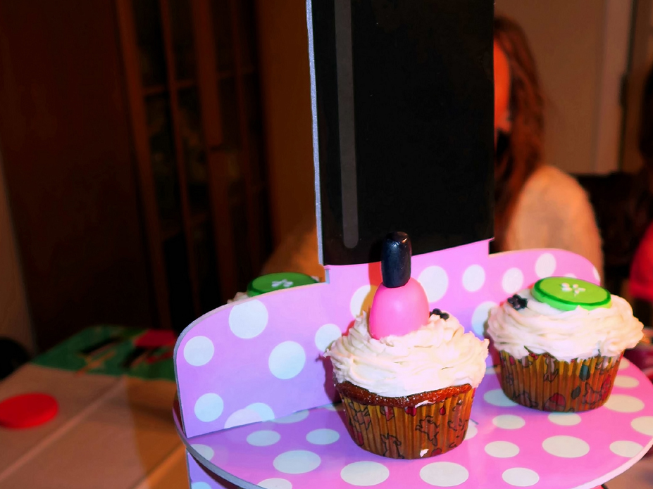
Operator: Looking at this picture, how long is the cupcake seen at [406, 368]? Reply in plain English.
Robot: Probably 3.9 inches.
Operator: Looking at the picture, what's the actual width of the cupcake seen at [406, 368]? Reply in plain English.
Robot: My estimate is 2.6 inches.
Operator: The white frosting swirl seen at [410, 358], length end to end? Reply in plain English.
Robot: I'd put the white frosting swirl seen at [410, 358] at 2.7 inches.
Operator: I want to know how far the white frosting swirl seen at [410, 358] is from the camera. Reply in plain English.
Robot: Roughly 17.2 inches.
